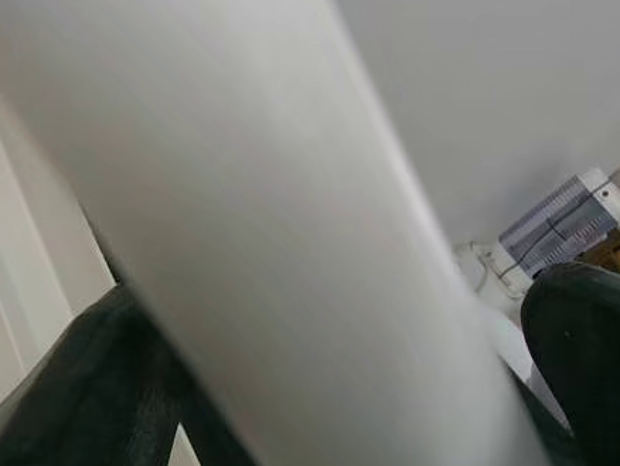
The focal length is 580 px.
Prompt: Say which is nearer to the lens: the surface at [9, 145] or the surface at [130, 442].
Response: the surface at [130, 442]

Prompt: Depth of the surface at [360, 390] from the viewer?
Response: around 6.1 centimetres

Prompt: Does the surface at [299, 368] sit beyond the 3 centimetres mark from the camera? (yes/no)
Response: yes

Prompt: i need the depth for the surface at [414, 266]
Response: around 6.4 centimetres

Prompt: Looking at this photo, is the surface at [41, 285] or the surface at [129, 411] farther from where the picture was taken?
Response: the surface at [41, 285]

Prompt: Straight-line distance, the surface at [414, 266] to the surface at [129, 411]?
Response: around 3.6 centimetres

